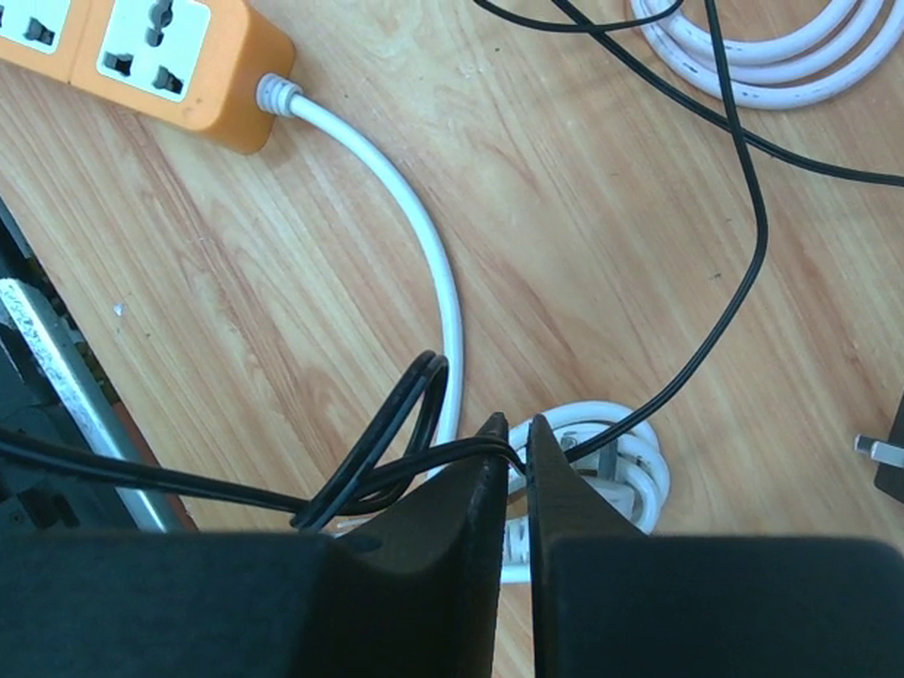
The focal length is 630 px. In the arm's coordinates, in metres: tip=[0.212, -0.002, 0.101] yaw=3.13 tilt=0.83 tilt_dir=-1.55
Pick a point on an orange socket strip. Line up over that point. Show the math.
Orange socket strip: at (171, 57)
Where the gripper would land: (536, 389)
Offset right in the image ~ -0.123 m
Offset up in the image ~ 0.116 m
Image right, in the arm's axes = (cos(yaw), sin(yaw)) = (cos(3.13), sin(3.13)) = (-1.000, 0.012)
Image up, in the arm's axes = (-sin(yaw), cos(yaw)) = (-0.012, -1.000)
Move = offset right * image right + offset up * image up = -0.123 * (-1.000, 0.012) + 0.116 * (-0.012, -1.000) = (0.122, -0.117) m
Goal = tip + move = (0.212, -0.002) + (0.122, -0.117) = (0.334, -0.119) m
Distance to move = sqrt(0.122**2 + (-0.117)**2) = 0.169 m
Lined up before the move (within 0.02 m)? 0.169 >= 0.02, so no
